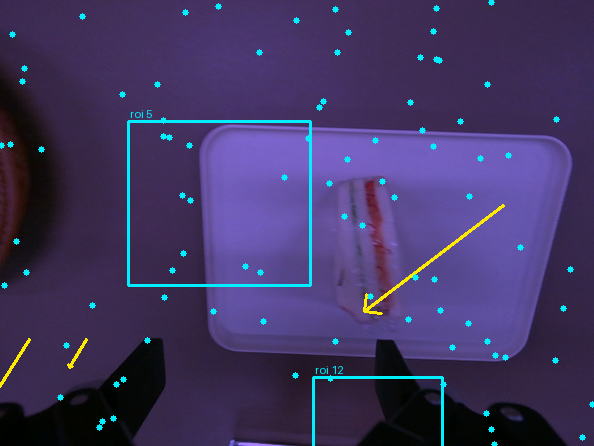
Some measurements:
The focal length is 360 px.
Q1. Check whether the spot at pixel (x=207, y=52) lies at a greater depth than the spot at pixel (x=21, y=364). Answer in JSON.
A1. {"value": false}

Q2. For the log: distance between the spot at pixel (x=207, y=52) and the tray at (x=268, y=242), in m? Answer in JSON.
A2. {"value_m": 0.204}

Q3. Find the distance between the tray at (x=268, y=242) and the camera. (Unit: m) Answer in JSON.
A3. {"value_m": 0.407}

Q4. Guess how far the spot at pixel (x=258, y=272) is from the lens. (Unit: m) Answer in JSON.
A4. {"value_m": 0.419}

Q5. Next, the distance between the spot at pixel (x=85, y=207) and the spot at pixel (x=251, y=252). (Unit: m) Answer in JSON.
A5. {"value_m": 0.192}

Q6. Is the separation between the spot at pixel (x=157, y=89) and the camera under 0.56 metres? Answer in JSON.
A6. {"value": true}

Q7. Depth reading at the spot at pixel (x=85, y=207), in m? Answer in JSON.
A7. {"value_m": 0.401}

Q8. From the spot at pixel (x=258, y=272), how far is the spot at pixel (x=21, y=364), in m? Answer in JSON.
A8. {"value_m": 0.342}

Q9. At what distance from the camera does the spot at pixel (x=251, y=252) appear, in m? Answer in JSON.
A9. {"value_m": 0.411}

